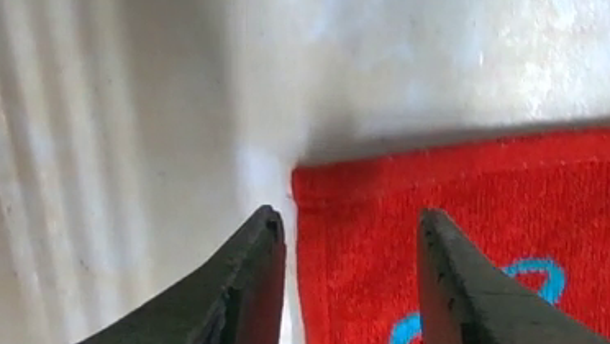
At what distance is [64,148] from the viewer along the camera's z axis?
0.555ft

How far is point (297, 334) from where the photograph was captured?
191mm

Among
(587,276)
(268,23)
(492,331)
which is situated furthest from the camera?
(587,276)

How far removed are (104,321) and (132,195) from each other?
0.04 m

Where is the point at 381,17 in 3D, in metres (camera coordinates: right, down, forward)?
(0.018, -0.036, 0.160)

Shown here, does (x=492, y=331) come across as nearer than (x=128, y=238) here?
Yes

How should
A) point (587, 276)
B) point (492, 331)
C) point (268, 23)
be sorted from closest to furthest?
point (492, 331), point (268, 23), point (587, 276)

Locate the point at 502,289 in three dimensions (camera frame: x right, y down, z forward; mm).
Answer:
(28, 16, 99)

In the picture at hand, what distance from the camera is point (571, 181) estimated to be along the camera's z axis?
178 mm

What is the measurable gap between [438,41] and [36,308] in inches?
4.75

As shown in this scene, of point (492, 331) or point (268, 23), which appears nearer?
point (492, 331)

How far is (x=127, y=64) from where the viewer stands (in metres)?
0.16

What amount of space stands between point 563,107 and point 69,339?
0.14 metres

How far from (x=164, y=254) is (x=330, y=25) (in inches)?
2.79

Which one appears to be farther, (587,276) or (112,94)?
(587,276)

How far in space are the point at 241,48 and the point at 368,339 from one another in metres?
0.09

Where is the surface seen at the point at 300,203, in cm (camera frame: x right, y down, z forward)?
(-0.1, 0.8, 17.7)

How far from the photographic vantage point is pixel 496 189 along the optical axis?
0.18 metres

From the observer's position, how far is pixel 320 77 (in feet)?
0.54

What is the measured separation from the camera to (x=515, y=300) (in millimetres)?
95

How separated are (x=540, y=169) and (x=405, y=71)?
0.144ft

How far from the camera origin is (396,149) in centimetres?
17.3

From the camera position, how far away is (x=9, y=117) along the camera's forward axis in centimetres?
16.6
